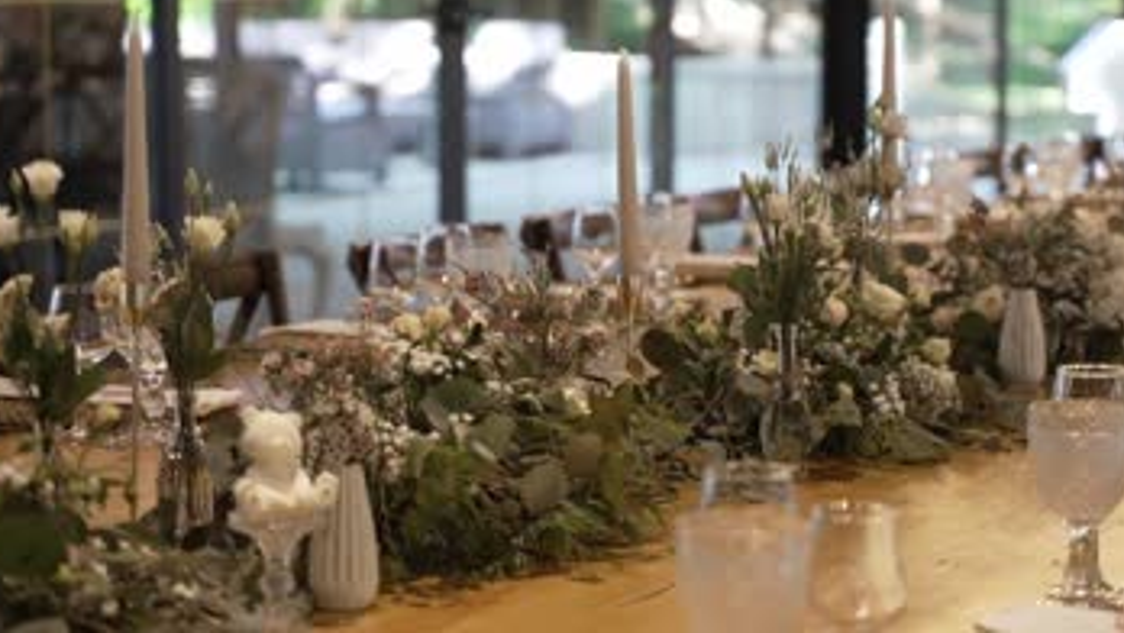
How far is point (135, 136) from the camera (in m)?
2.770
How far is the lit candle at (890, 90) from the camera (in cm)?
403.9
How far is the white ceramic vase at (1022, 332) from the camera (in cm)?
388.7
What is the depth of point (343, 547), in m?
2.578
